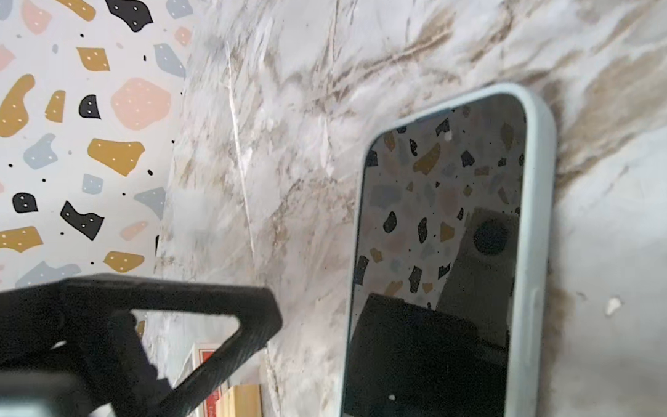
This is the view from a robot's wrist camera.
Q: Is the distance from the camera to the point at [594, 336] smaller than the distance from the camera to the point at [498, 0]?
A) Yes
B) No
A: A)
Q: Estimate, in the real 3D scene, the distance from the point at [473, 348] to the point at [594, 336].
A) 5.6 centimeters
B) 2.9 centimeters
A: B)
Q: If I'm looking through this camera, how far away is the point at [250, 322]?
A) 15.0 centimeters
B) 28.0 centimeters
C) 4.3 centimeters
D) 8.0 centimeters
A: A)
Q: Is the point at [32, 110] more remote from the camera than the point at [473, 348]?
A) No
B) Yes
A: B)
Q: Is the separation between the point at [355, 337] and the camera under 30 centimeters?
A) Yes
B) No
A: A)
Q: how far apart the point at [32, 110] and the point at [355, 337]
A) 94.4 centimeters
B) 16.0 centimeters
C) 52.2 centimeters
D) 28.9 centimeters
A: C)
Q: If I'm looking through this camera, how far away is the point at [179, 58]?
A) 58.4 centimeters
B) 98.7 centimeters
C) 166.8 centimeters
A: A)
